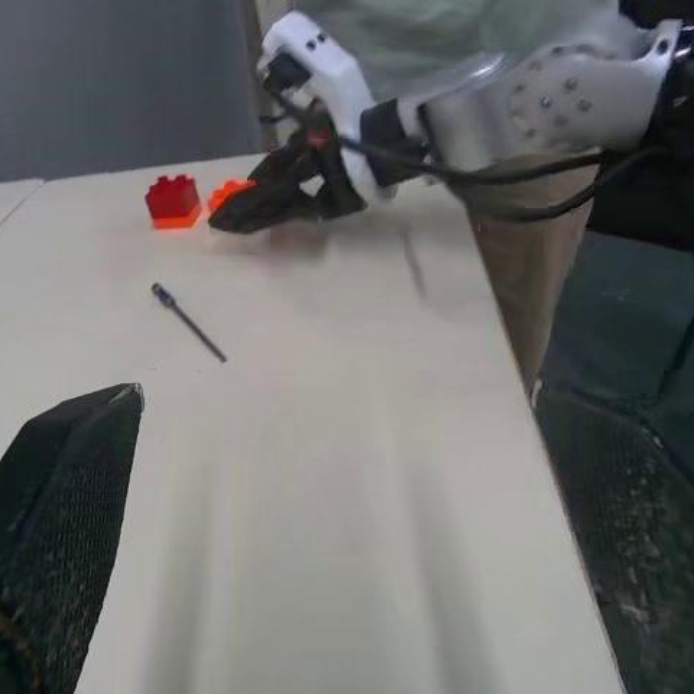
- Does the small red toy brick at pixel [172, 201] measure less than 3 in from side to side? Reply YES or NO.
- YES
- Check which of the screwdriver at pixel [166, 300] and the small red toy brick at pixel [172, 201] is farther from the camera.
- the small red toy brick
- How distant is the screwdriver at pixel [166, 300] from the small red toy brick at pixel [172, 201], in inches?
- Looks like 4.2 in.
